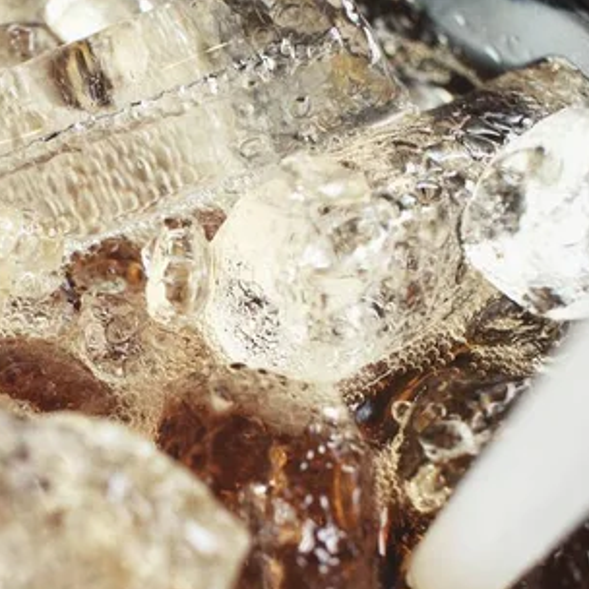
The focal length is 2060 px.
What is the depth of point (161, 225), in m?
0.140
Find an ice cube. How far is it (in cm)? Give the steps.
Pixel: (363, 237)
Edge pixels: (223, 353), (560, 62)
Size in the image = √((560 − 223)² + (353 − 62)²) = 445 px
True size ≈ 2.9 cm
Depth = focal length × true size / size in the image = 2060 × 2.9 / 445 = 13.4 cm
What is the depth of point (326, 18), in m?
0.145
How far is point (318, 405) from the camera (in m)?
0.128
